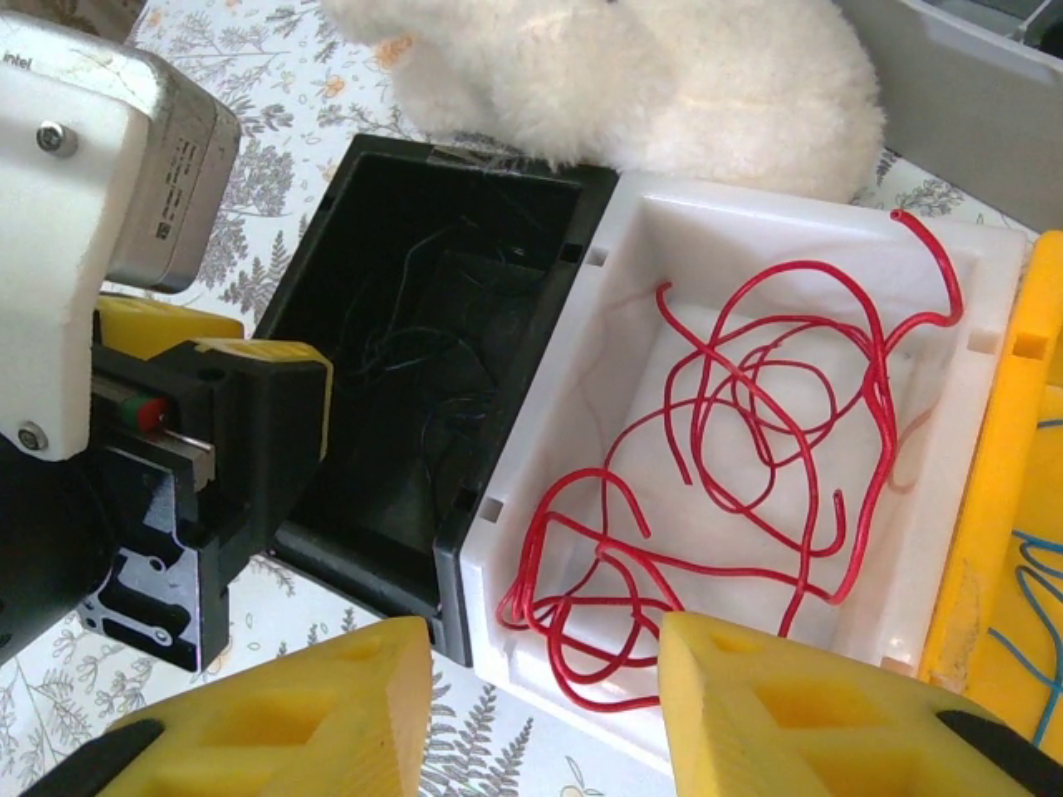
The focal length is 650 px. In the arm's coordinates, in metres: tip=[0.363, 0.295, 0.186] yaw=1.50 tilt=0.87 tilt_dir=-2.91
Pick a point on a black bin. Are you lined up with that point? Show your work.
Black bin: at (437, 261)
Going straight down, the gripper lands at: (688, 648)
Gap right in the picture ≈ -0.105 m
Gap up in the picture ≈ 0.185 m
Picture right, in the arm's axes = (cos(yaw), sin(yaw)) = (cos(1.50), sin(1.50)) = (0.071, 0.997)
Picture up, in the arm's axes = (-sin(yaw), cos(yaw)) = (-0.997, 0.071)
Move = gap right × picture right + gap up × picture up = -0.105 × (0.071, 0.997) + 0.185 × (-0.997, 0.071) = (-0.192, -0.092) m
Goal = tip + move = (0.363, 0.295) + (-0.192, -0.092) = (0.171, 0.203) m
Length of the move = √((-0.192)² + (-0.092)²) = 0.213 m
Lined up (within 0.02 m)? 0.213 ≥ 0.02, so no
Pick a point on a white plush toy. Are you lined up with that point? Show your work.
White plush toy: at (739, 92)
Going straight down, the gripper lands at: (688, 648)
Gap right in the picture ≈ 0.044 m
Gap up in the picture ≈ 0.159 m
Picture right, in the arm's axes = (cos(yaw), sin(yaw)) = (cos(1.50), sin(1.50)) = (0.071, 0.997)
Picture up, in the arm's axes = (-sin(yaw), cos(yaw)) = (-0.997, 0.071)
Move = gap right × picture right + gap up × picture up = 0.044 × (0.071, 0.997) + 0.159 × (-0.997, 0.071) = (-0.155, 0.055) m
Goal = tip + move = (0.363, 0.295) + (-0.155, 0.055) = (0.208, 0.350) m
Length of the move = √((-0.155)² + 0.055²) = 0.164 m
Lined up (within 0.02 m)? 0.164 ≥ 0.02, so no
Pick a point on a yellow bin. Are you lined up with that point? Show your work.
Yellow bin: at (1009, 507)
Going straight down, the gripper lands at: (688, 648)
Gap right in the picture ≈ 0.089 m
Gap up in the picture ≈ 0.029 m
Picture right, in the arm's axes = (cos(yaw), sin(yaw)) = (cos(1.50), sin(1.50)) = (0.071, 0.997)
Picture up, in the arm's axes = (-sin(yaw), cos(yaw)) = (-0.997, 0.071)
Move = gap right × picture right + gap up × picture up = 0.089 × (0.071, 0.997) + 0.029 × (-0.997, 0.071) = (-0.023, 0.091) m
Goal = tip + move = (0.363, 0.295) + (-0.023, 0.091) = (0.340, 0.386) m
Length of the move = √((-0.023)² + 0.091²) = 0.094 m
Lined up (within 0.02 m)? 0.094 ≥ 0.02, so no
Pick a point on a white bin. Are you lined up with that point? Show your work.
White bin: at (703, 236)
Going straight down, the gripper lands at: (688, 648)
Gap right in the picture ≈ 0.027 m
Gap up in the picture ≈ 0.131 m
Picture right, in the arm's axes = (cos(yaw), sin(yaw)) = (cos(1.50), sin(1.50)) = (0.071, 0.997)
Picture up, in the arm's axes = (-sin(yaw), cos(yaw)) = (-0.997, 0.071)
Move = gap right × picture right + gap up × picture up = 0.027 × (0.071, 0.997) + 0.131 × (-0.997, 0.071) = (-0.129, 0.036) m
Goal = tip + move = (0.363, 0.295) + (-0.129, 0.036) = (0.234, 0.331) m
Length of the move = √((-0.129)² + 0.036²) = 0.134 m
Lined up (within 0.02 m)? 0.134 ≥ 0.02, so no
